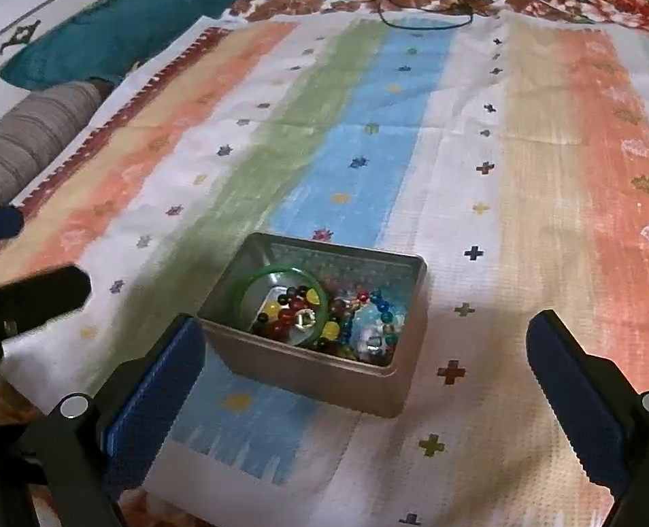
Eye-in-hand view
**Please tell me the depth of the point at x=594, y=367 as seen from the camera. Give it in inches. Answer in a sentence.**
Relative to the camera, the point at x=594, y=367 sits at a depth of 3.1 in.

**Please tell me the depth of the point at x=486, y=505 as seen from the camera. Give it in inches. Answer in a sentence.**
Relative to the camera, the point at x=486, y=505 sits at a depth of 8.3 in.

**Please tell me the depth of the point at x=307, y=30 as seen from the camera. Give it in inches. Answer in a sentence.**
Relative to the camera, the point at x=307, y=30 sits at a depth of 29.8 in.

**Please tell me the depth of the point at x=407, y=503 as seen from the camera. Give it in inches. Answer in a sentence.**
Relative to the camera, the point at x=407, y=503 sits at a depth of 8.8 in.

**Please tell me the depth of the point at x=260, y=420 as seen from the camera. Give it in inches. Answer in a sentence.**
Relative to the camera, the point at x=260, y=420 sits at a depth of 11.2 in.

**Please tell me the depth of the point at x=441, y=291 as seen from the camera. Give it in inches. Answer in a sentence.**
Relative to the camera, the point at x=441, y=291 sits at a depth of 13.1 in.

